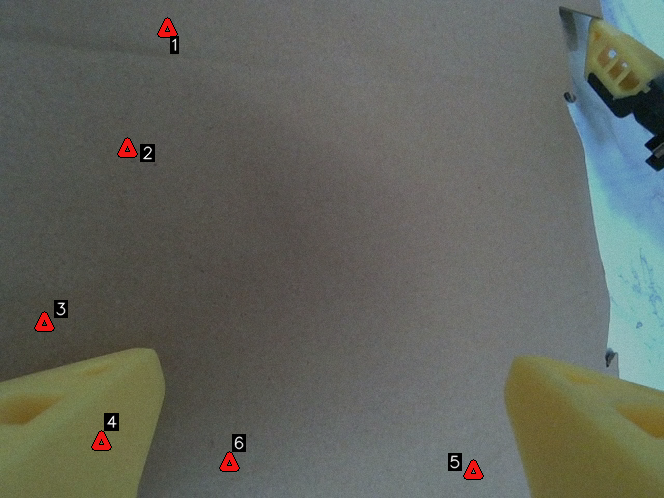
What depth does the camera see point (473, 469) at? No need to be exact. Approx. 17 centimetres
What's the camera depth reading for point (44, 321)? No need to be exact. Approx. 8 centimetres
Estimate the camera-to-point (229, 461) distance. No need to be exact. Approx. 11 centimetres
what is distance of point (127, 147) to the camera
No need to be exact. Approx. 10 centimetres
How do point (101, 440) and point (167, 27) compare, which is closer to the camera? Point (101, 440)
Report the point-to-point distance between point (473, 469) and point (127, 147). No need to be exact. Approx. 17 centimetres
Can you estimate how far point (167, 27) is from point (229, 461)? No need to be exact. Approx. 12 centimetres
